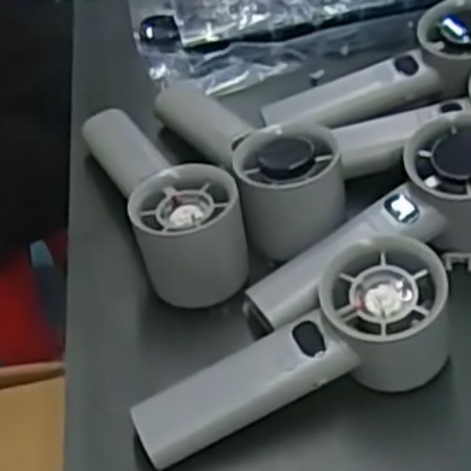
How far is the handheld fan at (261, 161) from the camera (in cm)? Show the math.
Opposite edges: (178, 80), (305, 250)
Real span ~ 12.7 cm
Span in pixels = sqrt((305 - 178)**2 + (250 - 80)**2) = 212 px
Focal length ~ 860 px
Distance = focal length * real span / span in pixels = 860 * 12.7 / 212 = 51.5 cm
